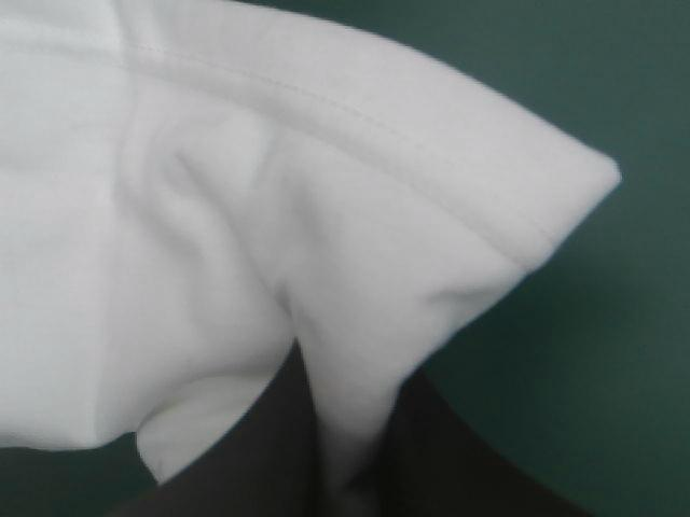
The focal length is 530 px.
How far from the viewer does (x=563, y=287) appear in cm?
15.5

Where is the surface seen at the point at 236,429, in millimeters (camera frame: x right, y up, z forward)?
(-16, -29, 80)

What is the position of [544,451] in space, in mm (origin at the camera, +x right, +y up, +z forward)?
(61, -67, 164)

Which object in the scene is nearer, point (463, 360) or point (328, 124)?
point (328, 124)

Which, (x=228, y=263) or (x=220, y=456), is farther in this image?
(x=228, y=263)

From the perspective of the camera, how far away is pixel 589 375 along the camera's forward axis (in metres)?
0.157

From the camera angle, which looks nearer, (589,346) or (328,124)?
(328,124)

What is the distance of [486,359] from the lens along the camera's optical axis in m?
0.164

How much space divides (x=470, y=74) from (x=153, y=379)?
0.126 metres

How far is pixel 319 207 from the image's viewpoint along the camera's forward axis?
0.116 metres

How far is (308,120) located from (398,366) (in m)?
0.060

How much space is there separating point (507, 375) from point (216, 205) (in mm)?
100

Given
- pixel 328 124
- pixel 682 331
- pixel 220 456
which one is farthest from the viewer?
pixel 682 331

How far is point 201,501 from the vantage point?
0.061m

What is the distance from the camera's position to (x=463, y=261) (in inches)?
4.16

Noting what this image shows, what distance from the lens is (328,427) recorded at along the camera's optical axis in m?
0.102

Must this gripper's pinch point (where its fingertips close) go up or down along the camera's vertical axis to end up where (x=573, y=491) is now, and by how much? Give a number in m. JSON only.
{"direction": "down", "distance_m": 0.046}

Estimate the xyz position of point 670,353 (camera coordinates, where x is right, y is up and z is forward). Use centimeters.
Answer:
(9.1, -3.4, 15.1)

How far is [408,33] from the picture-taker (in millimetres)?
159

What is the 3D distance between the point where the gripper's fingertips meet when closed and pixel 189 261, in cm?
5.6

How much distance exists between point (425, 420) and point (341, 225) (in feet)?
0.145

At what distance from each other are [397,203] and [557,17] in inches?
3.16

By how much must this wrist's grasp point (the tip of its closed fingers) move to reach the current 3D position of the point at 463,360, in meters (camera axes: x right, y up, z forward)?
(0.036, -0.007, 0.043)

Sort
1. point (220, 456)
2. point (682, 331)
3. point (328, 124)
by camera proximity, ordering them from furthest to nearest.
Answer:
point (682, 331) → point (328, 124) → point (220, 456)

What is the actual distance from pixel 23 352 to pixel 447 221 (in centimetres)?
13.2

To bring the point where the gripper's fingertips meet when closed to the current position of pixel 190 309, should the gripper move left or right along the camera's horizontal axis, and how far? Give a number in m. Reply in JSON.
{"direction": "left", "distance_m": 0.044}

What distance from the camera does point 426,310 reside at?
0.105 m
